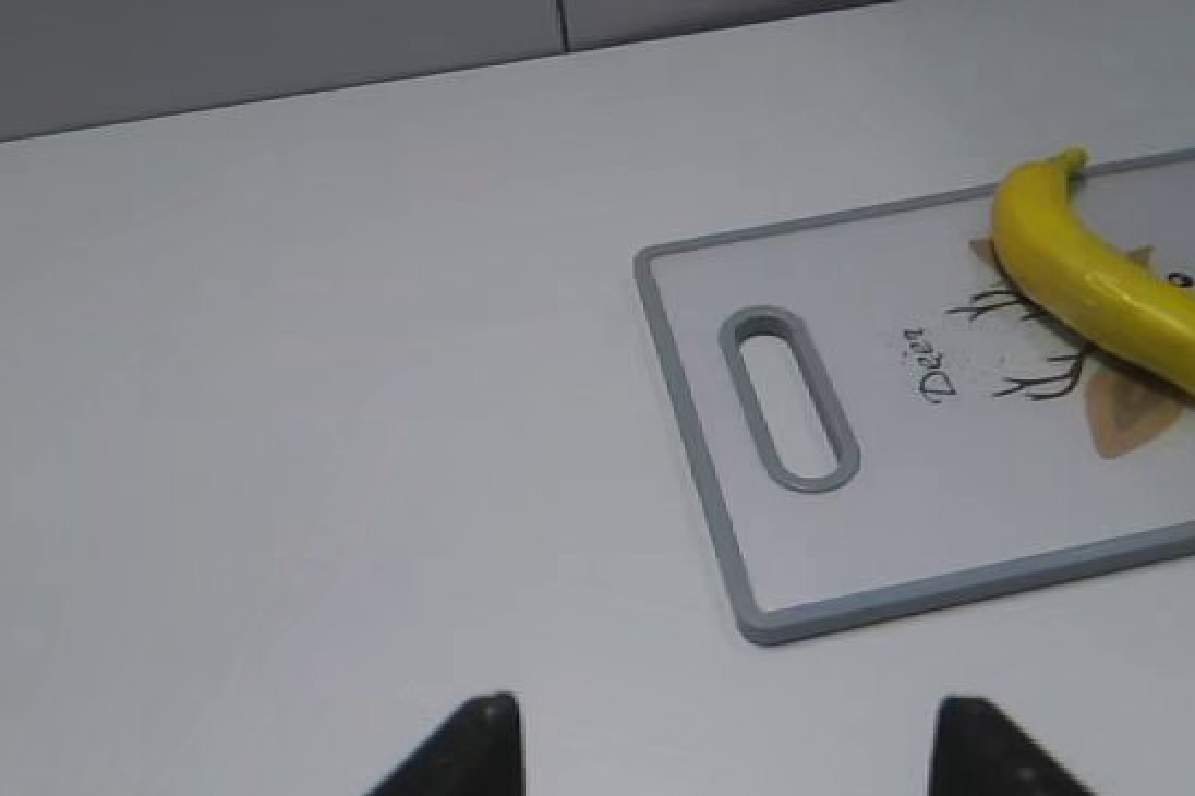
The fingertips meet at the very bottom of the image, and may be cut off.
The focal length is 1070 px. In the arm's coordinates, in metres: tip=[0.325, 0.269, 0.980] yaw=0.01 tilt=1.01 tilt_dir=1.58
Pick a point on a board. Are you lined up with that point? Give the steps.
Board: at (958, 592)
Where the gripper would land if it went straight down: below the image
Gap right in the image ≈ 0.090 m
Gap up in the image ≈ 0.161 m
Image right, in the arm's axes = (cos(yaw), sin(yaw)) = (cos(0.01), sin(0.01)) = (1.000, 0.010)
Image up, in the arm's axes = (-sin(yaw), cos(yaw)) = (-0.010, 1.000)
Move = gap right · image right + gap up · image up = 0.090 · (1.000, 0.010) + 0.161 · (-0.010, 1.000) = (0.088, 0.162) m
New position = tip + move = (0.325, 0.269) + (0.088, 0.162) = (0.413, 0.431) m
Length of the move = √(0.088² + 0.162²) = 0.184 m
Lined up (within 0.02 m)? 0.184 ≥ 0.02, so no
